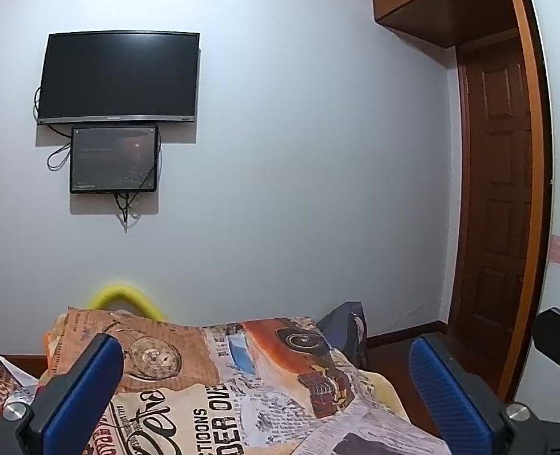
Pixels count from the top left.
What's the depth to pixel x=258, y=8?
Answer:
159.7 cm
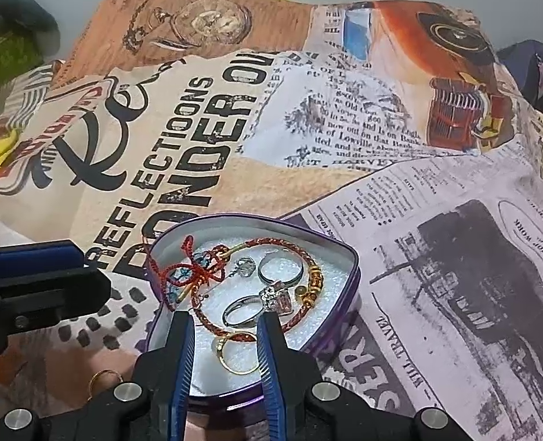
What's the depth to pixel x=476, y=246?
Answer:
18.7 cm
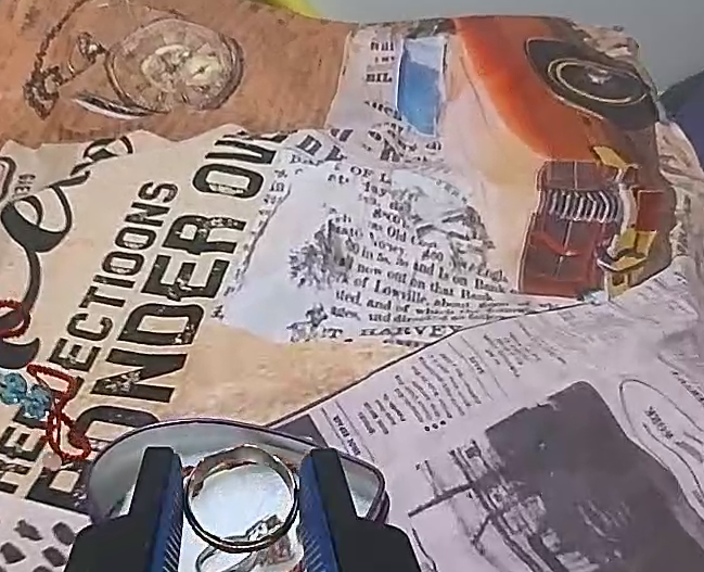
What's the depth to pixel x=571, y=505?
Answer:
23.1 cm
